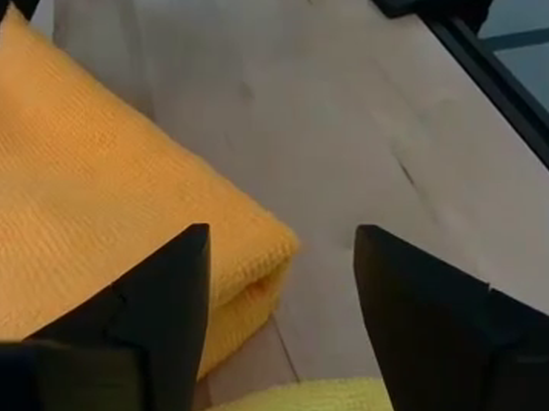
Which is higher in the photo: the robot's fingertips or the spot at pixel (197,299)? In the photo, the robot's fingertips appear higher than the spot at pixel (197,299).
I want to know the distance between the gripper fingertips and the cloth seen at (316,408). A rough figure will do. About 5 cm straight-line.
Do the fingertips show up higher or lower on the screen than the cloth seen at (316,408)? In the image, the fingertips appear higher than the cloth seen at (316,408).
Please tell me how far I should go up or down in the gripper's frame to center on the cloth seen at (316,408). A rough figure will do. It's 5 cm down.
